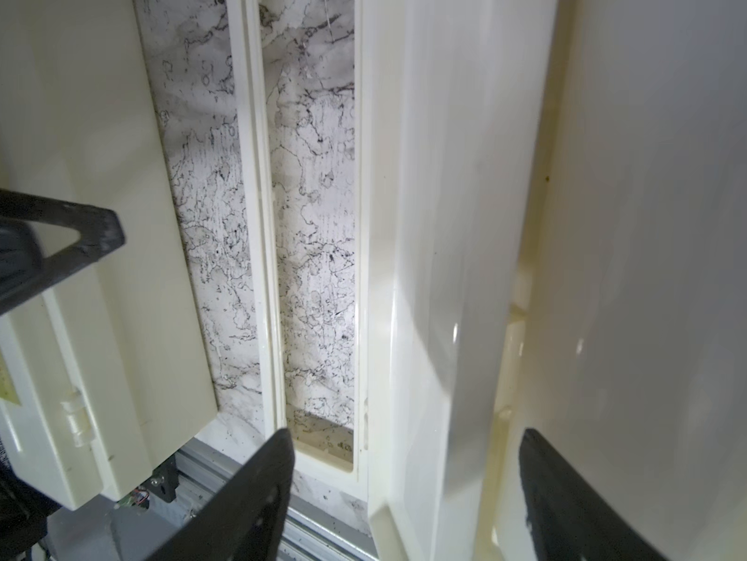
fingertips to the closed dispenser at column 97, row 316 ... 20.9 cm.
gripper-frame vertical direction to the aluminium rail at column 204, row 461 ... Down.
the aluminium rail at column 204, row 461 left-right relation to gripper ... Left.
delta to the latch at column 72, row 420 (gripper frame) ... 20.1 cm to the left, then 6.7 cm down, then 6.6 cm forward.
